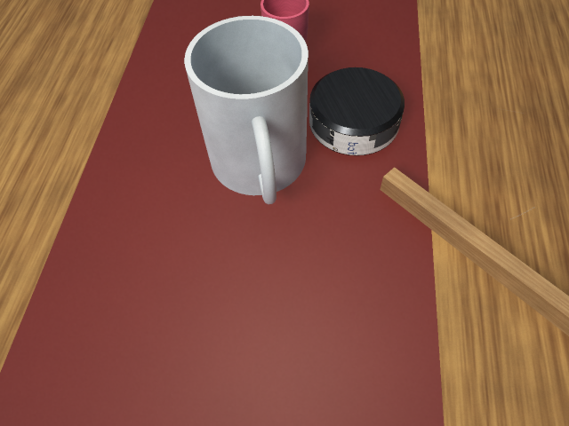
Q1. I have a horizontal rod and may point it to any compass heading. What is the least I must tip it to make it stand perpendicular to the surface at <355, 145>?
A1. about 0 degrees

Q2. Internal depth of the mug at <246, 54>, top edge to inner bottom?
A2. about 112 mm

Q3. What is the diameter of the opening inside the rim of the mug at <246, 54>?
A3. about 80 mm

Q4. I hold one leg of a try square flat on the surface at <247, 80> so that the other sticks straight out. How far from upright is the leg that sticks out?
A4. about 90 degrees

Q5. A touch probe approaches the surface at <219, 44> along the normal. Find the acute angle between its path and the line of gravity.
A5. about 90 degrees

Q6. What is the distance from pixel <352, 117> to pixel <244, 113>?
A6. about 122 mm

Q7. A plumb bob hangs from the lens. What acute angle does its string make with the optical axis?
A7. about 32 degrees

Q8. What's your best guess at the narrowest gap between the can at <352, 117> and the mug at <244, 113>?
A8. about 11 mm

